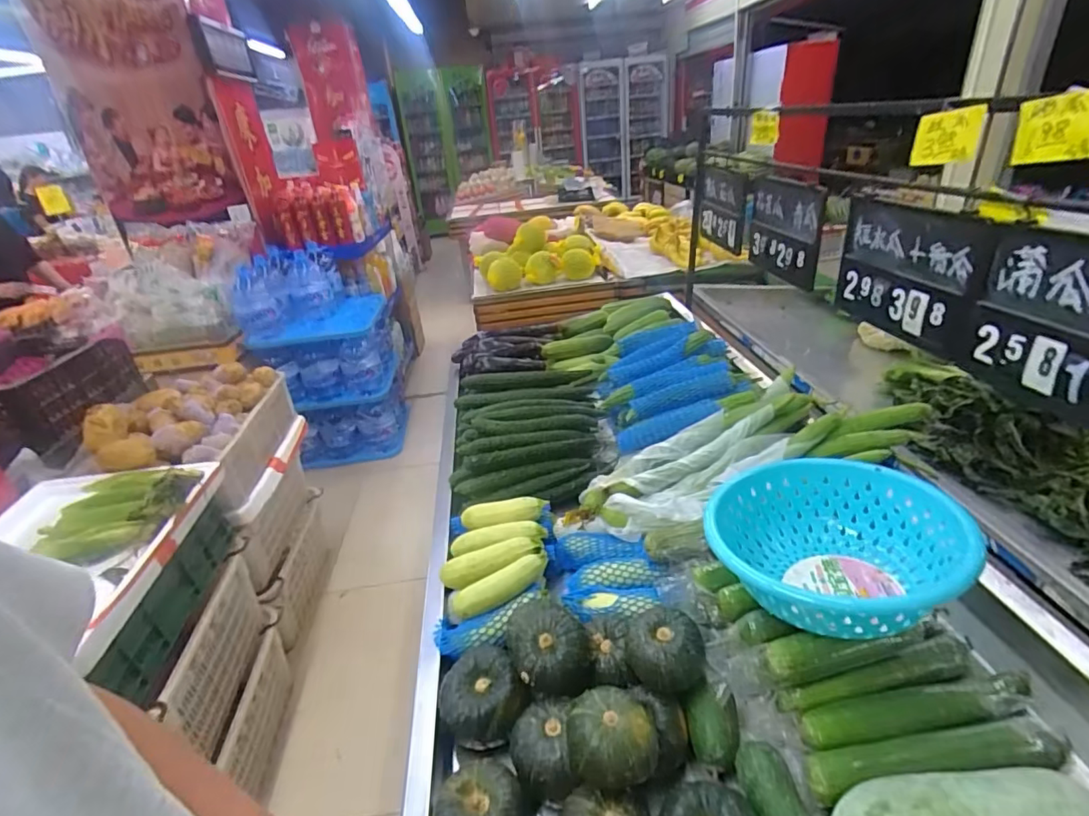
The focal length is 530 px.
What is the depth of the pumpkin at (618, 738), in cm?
62.2
